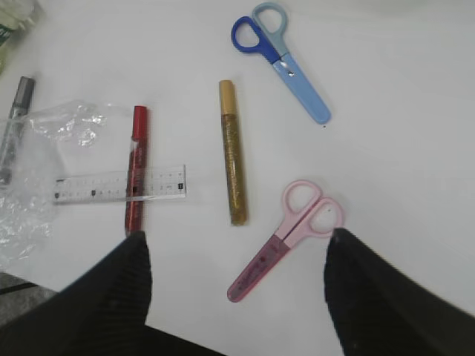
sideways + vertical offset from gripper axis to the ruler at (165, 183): You'd move 0.058 m to the left and 0.075 m down.
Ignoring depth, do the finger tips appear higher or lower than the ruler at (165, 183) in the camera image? In the camera image, the finger tips appear lower than the ruler at (165, 183).
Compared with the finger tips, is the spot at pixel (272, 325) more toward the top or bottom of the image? The spot at pixel (272, 325) is nearer the bottom of the image than the finger tips.
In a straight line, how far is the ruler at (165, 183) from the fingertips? The ruler sits 0.210 m from the gripper's fingertips.
